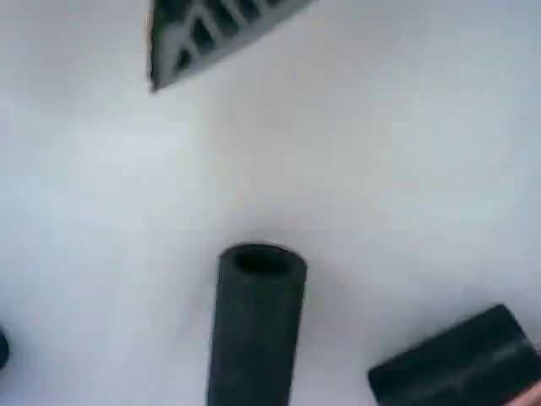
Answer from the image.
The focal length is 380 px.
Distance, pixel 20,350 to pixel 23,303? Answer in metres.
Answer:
Best guess: 0.018 metres.
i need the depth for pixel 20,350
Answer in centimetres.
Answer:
Looks like 14.9 centimetres.
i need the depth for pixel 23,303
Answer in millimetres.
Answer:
Approximately 150 millimetres.
